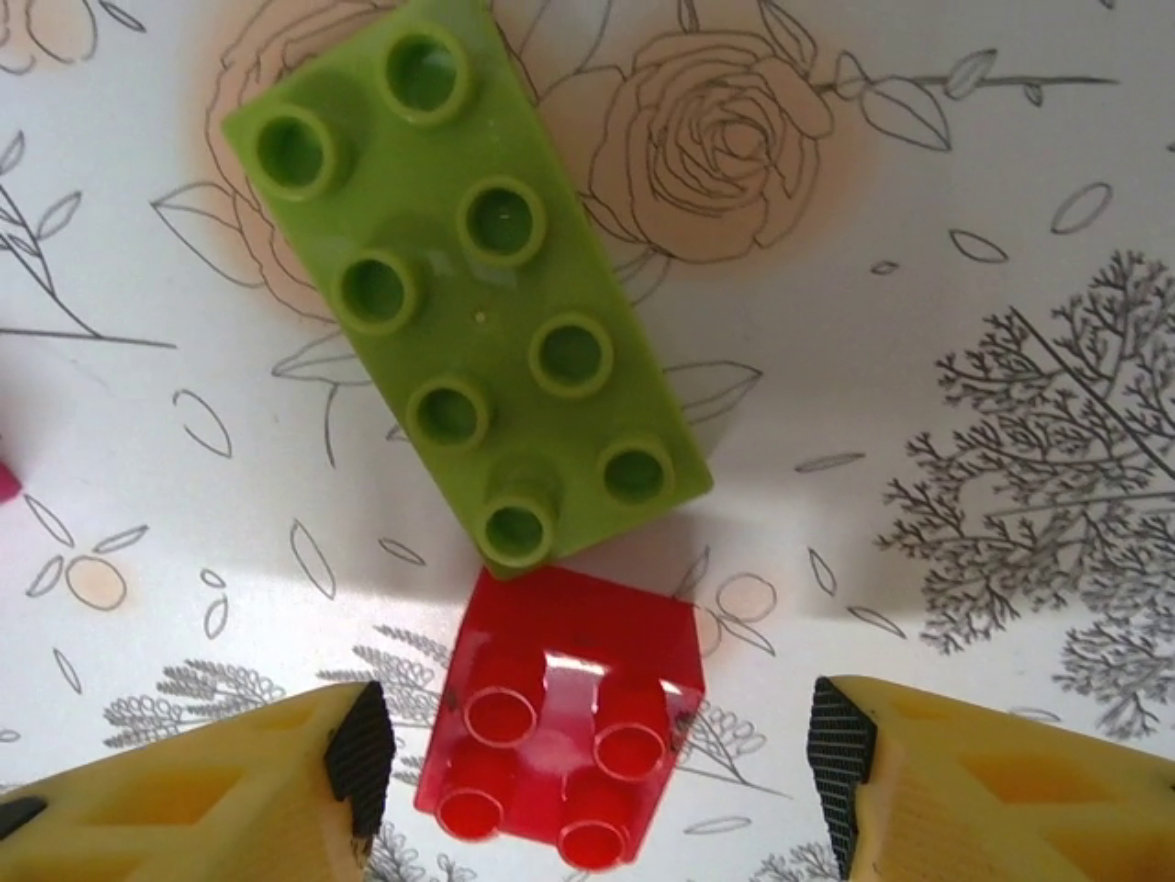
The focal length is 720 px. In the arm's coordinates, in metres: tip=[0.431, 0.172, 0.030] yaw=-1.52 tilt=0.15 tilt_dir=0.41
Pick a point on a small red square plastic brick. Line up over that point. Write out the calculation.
Small red square plastic brick: at (560, 735)
Going straight down, the gripper lands at: (602, 713)
Error right in the picture ≈ -0.005 m
Error up in the picture ≈ -0.002 m
Picture right, in the arm's axes = (cos(yaw), sin(yaw)) = (cos(-1.52), sin(-1.52)) = (0.051, -0.999)
Picture up, in the arm's axes = (-sin(yaw), cos(yaw)) = (0.999, 0.051)
Move = error right × picture right + error up × picture up = -0.005 × (0.051, -0.999) + (-0.002) × (0.999, 0.051) = (-0.002, 0.005) m
New position = tip + move = (0.431, 0.172) + (-0.002, 0.005) = (0.429, 0.177) m
Length of the move = √((-0.002)² + 0.005²) = 0.005 m
Lined up before moving (within 0.02 m)? 0.005 < 0.02, so yes
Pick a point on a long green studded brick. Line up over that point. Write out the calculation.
Long green studded brick: at (469, 304)
Going straight down, the gripper lands at: (602, 713)
Error right in the picture ≈ -0.014 m
Error up in the picture ≈ 0.053 m
Picture right, in the arm's axes = (cos(yaw), sin(yaw)) = (cos(-1.52), sin(-1.52)) = (0.051, -0.999)
Picture up, in the arm's axes = (-sin(yaw), cos(yaw)) = (0.999, 0.051)
Move = error right × picture right + error up × picture up = -0.014 × (0.051, -0.999) + 0.053 × (0.999, 0.051) = (0.052, 0.017) m
New position = tip + move = (0.431, 0.172) + (0.052, 0.017) = (0.483, 0.189) m
Length of the move = √(0.052² + 0.017²) = 0.055 m
Lined up before moving (within 0.02 m)? 0.055 ≥ 0.02, so no
